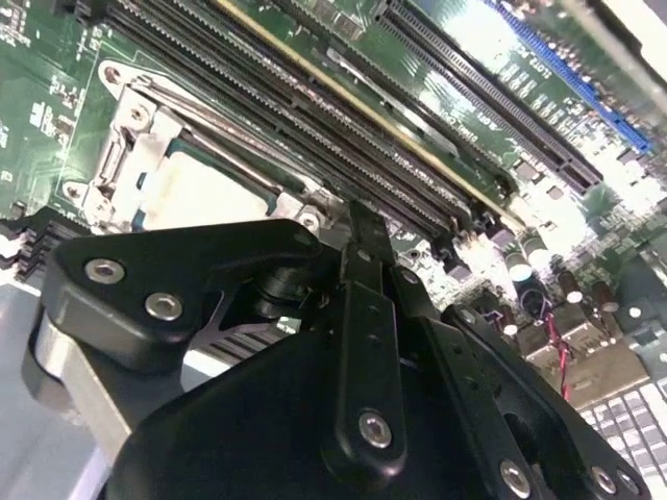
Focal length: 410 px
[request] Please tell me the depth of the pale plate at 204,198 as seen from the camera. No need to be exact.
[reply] 15 centimeters.
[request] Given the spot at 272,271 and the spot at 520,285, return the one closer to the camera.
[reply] The spot at 272,271.
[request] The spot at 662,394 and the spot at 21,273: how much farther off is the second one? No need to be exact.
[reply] 4 centimeters.
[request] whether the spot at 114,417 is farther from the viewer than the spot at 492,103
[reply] Nope.
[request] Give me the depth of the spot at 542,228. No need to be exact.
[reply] 16 centimeters.
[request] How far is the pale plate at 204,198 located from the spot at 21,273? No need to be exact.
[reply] 10 centimeters.
